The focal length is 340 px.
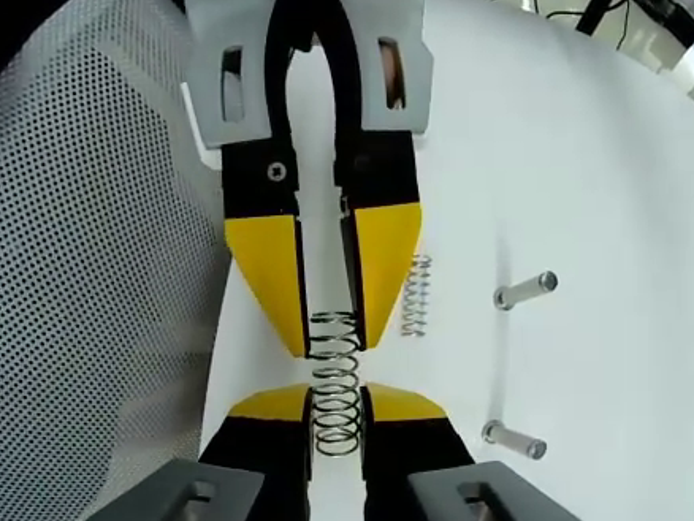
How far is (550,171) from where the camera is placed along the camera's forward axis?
0.250 m

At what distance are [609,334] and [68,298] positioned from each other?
14.76 inches

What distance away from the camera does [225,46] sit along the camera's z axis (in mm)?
84

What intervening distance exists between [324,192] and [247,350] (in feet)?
0.395

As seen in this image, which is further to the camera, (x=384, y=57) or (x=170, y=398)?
(x=170, y=398)

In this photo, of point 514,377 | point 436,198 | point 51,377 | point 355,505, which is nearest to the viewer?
point 51,377

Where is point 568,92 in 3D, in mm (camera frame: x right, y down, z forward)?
(254, -183, 285)

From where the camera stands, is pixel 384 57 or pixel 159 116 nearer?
pixel 384 57

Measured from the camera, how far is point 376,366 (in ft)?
0.664

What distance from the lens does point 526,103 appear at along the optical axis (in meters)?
0.273

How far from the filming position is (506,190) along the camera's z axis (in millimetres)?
242

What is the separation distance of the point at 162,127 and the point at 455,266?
0.216 meters

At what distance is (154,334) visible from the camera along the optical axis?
0.633 ft

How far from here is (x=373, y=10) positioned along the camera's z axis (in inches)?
3.52

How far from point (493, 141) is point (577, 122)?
12.7cm

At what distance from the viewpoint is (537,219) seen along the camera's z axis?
9.29 inches

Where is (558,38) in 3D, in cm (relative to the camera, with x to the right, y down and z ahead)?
(30.0, -29.8, 32.0)

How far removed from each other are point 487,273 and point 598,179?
17.0 centimetres

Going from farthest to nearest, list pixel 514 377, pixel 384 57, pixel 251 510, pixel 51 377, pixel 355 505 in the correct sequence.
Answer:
pixel 514 377
pixel 355 505
pixel 51 377
pixel 384 57
pixel 251 510

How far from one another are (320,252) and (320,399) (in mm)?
120

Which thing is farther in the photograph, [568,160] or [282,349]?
[568,160]

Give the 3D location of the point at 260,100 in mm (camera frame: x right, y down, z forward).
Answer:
(-25, -47, 88)

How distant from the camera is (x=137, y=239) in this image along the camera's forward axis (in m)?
0.178
